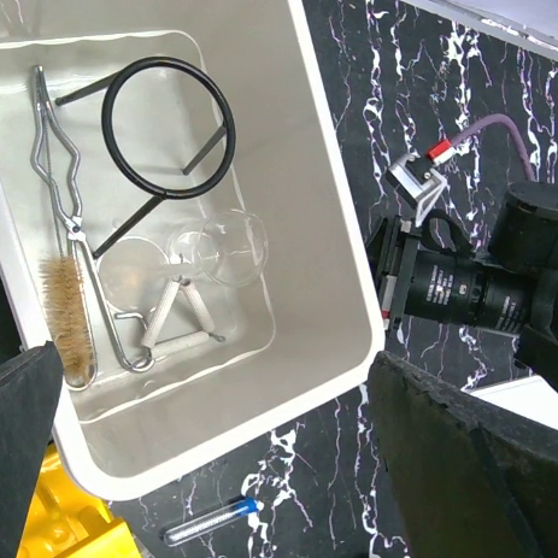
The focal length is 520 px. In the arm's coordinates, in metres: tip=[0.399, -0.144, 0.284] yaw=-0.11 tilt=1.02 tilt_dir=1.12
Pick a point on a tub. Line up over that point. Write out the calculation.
Tub: at (151, 422)
Spot straight below the gripper: (40, 336)
Gap right in the image ≈ 0.054 m
Gap up in the image ≈ -0.052 m
Image right, in the arm's axes = (cos(yaw), sin(yaw)) = (cos(-0.11), sin(-0.11)) = (0.994, -0.110)
Image up, in the arm's axes = (-sin(yaw), cos(yaw)) = (0.110, 0.994)
Move = gap right × image right + gap up × image up = 0.054 × (0.994, -0.110) + (-0.052) × (0.110, 0.994) = (0.048, -0.058) m
New position = tip + move = (0.399, -0.144) + (0.048, -0.058) = (0.447, -0.202) m
Distance to move = √(0.048² + (-0.058)²) = 0.075 m
Lined up already (within 0.02 m)? 0.075 ≥ 0.02, so no
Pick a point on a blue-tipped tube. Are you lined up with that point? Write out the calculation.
Blue-tipped tube: at (240, 509)
Spot straight below the gripper: (40, 336)
Gap right in the image ≈ 0.165 m
Gap up in the image ≈ -0.149 m
Image right, in the arm's axes = (cos(yaw), sin(yaw)) = (cos(-0.11), sin(-0.11)) = (0.994, -0.110)
Image up, in the arm's axes = (-sin(yaw), cos(yaw)) = (0.110, 0.994)
Move = gap right × image right + gap up × image up = 0.165 × (0.994, -0.110) + (-0.149) × (0.110, 0.994) = (0.148, -0.166) m
New position = tip + move = (0.399, -0.144) + (0.148, -0.166) = (0.547, -0.310) m
Distance to move = √(0.148² + (-0.166)²) = 0.222 m
Lined up (within 0.02 m)? 0.222 ≥ 0.02, so no
